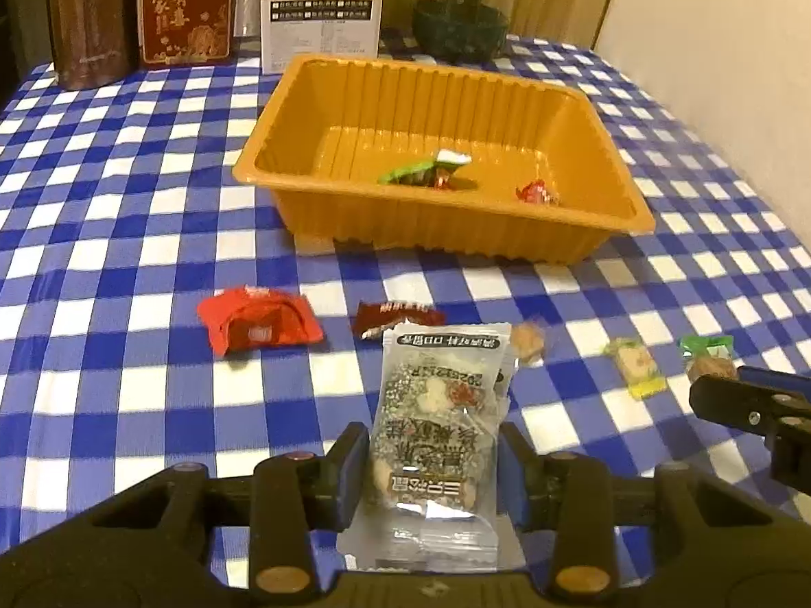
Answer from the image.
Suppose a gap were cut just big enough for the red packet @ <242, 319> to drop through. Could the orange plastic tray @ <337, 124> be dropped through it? no
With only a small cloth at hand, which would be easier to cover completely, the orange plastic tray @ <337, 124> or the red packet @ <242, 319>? the red packet
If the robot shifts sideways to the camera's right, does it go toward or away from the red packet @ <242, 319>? away from
